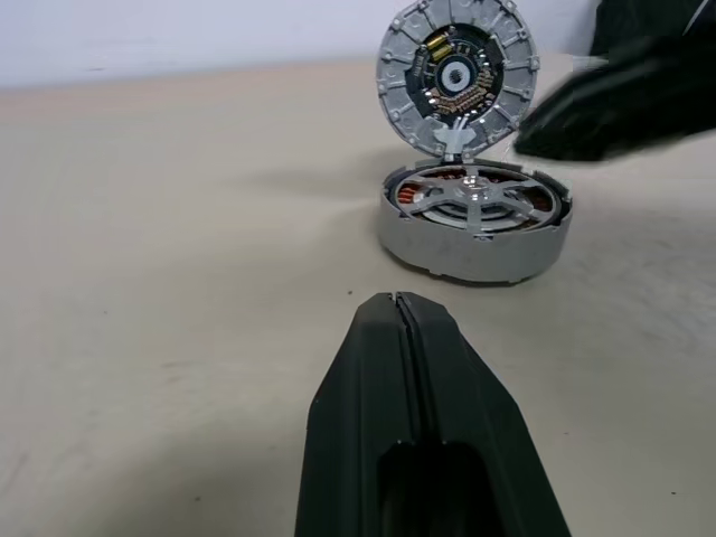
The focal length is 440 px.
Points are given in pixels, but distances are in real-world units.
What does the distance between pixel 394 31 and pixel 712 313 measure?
0.679 ft

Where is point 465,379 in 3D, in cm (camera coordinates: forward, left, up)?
(6.6, -1.6, -1.6)

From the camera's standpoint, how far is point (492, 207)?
21.6 cm

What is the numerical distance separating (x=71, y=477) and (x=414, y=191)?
0.185 metres

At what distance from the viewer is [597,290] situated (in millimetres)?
212

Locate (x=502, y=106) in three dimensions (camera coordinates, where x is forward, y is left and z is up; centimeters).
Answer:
(24.5, -8.1, 9.1)

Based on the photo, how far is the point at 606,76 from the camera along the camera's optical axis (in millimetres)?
154

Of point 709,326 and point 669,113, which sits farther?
point 709,326

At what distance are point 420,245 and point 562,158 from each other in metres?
0.071

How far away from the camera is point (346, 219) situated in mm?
268

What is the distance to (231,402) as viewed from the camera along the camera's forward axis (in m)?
0.152

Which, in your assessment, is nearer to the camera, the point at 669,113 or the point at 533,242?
the point at 669,113

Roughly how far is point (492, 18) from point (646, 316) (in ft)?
0.542

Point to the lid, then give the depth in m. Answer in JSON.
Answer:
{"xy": [458, 76], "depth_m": 0.242}

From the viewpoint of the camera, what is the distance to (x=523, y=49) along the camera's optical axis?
0.758 ft

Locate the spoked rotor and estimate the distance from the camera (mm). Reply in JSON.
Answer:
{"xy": [476, 201], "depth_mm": 214}

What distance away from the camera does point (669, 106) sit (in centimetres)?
14.5

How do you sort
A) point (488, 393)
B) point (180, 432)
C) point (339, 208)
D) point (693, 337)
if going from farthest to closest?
point (339, 208)
point (693, 337)
point (180, 432)
point (488, 393)

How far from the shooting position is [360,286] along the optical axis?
0.696ft
